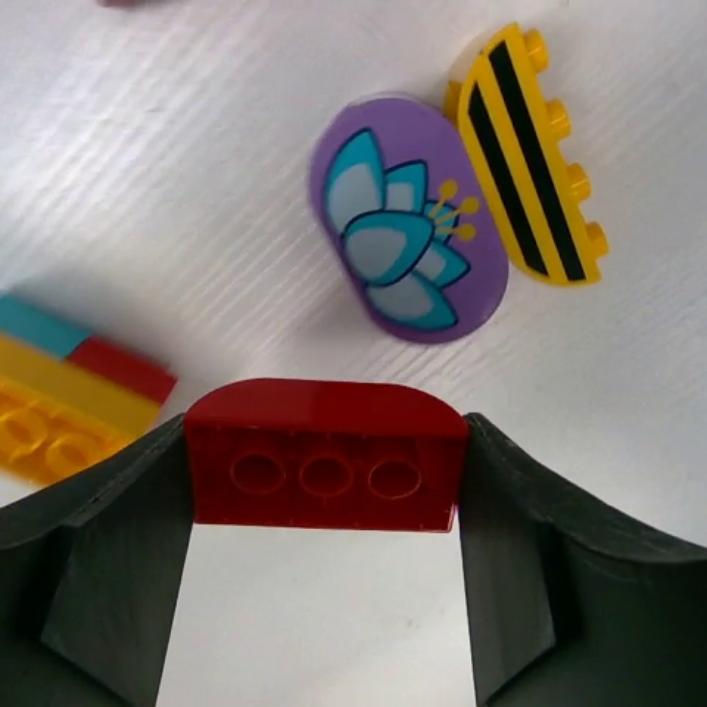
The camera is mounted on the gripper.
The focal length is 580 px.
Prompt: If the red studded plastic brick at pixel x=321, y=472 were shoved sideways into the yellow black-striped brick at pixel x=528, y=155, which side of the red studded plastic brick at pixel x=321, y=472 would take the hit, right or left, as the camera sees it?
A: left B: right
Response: B: right

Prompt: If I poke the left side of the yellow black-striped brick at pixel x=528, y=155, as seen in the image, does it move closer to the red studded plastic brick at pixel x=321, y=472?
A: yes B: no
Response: B: no

